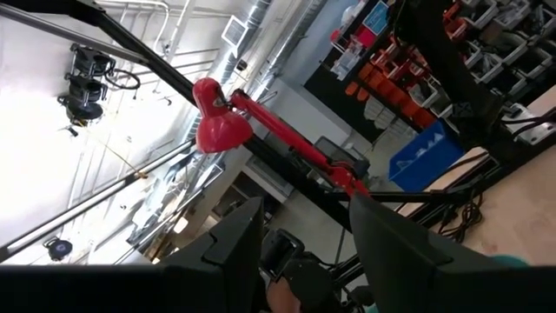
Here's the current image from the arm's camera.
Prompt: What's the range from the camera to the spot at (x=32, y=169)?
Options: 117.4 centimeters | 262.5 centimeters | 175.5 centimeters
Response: 262.5 centimeters

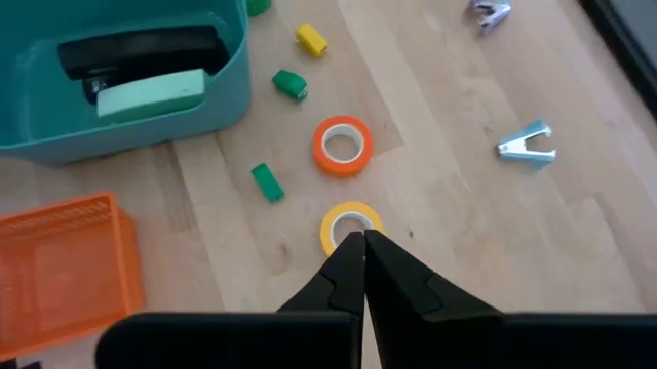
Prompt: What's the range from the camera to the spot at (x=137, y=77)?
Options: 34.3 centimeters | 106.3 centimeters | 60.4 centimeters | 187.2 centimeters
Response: 34.3 centimeters

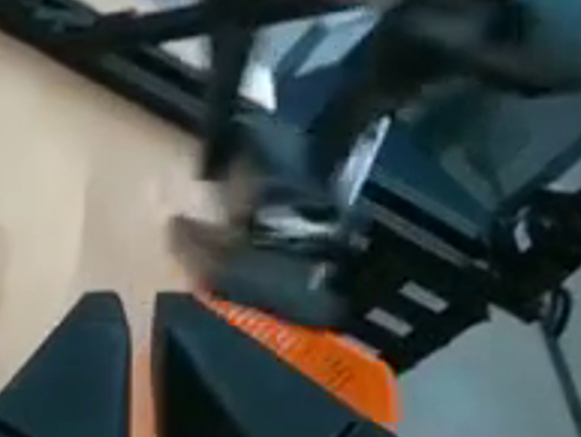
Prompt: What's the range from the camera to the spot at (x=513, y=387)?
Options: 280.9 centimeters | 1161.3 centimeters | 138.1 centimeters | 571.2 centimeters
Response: 280.9 centimeters

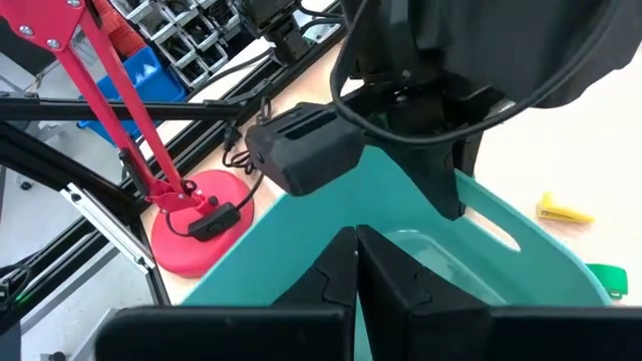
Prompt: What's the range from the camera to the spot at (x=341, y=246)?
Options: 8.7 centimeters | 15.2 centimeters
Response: 8.7 centimeters

